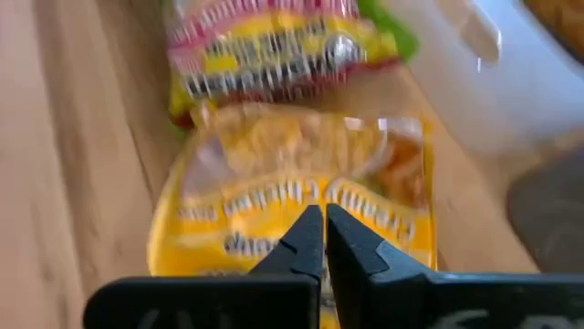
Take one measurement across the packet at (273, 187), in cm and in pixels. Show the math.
Real size ≈ 12.8 cm
Endpoints: (164, 191), (429, 183)
Apparent size = sqrt((429 - 164)^2 + (191 - 183)^2) = 265 px
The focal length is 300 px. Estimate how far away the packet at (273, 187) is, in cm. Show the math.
Depth = focal length * real size / apparent size = 300 * 12.8 / 265 = 14.5 cm
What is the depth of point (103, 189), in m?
0.170
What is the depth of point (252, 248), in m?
0.132
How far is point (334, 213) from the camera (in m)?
0.095
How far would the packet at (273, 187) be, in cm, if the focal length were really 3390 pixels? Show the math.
Depth = focal length * real size / apparent size = 3390 * 12.8 / 265 = 163.7 cm
